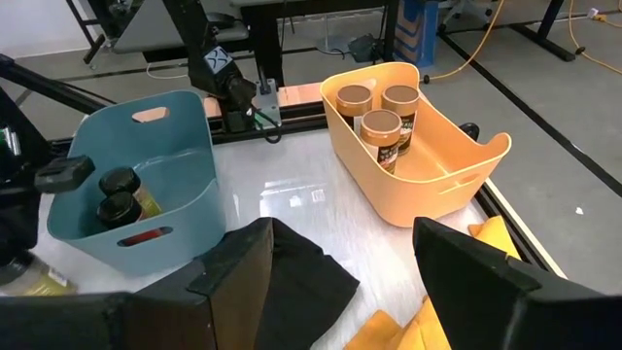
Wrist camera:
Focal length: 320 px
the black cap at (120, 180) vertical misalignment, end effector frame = 9 cm down.
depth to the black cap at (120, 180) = 39 cm.
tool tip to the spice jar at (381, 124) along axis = 35 cm.
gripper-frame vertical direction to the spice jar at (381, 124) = Down.
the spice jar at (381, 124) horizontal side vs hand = Right.
